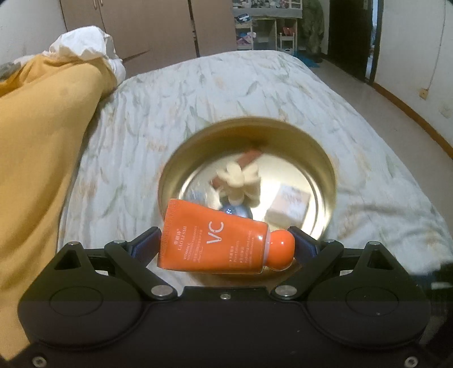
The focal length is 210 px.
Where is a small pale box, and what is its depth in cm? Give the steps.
Pixel: (289, 204)
Opposite edges: (272, 201), (305, 214)
Size in the image = √((305 − 272)² + (214 − 201)²) = 35 px
Physical size ≈ 5.2 cm
Depth = focal length × physical size ÷ size in the image = 210 × 5.2 ÷ 35 = 31.2 cm
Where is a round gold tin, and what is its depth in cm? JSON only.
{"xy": [331, 181], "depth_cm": 28.9}
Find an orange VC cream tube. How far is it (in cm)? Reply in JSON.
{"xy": [215, 241], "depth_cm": 13.4}
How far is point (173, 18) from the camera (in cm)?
145.6
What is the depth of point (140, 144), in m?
0.48
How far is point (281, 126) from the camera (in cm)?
36.8
